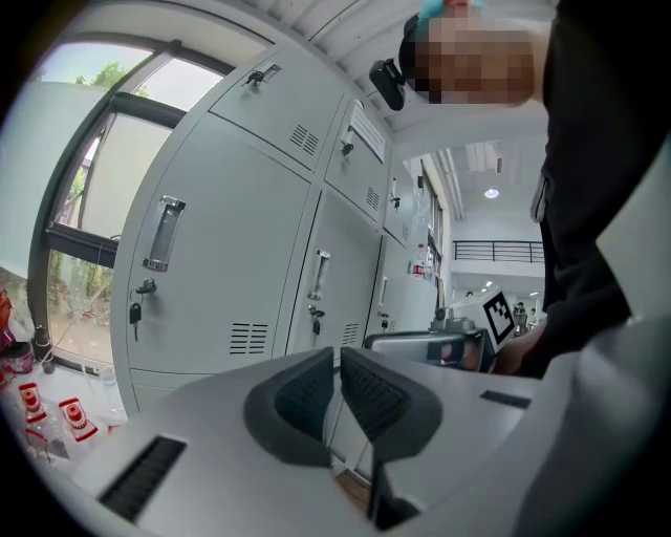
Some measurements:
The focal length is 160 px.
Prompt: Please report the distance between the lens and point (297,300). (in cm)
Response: 32.8 cm

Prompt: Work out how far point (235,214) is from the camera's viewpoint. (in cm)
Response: 23.6 cm

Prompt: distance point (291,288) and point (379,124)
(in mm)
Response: 1899 mm

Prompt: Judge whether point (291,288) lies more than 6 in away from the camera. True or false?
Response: true

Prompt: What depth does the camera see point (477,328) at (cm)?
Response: 13.8 cm

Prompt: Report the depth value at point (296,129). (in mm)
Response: 298 mm

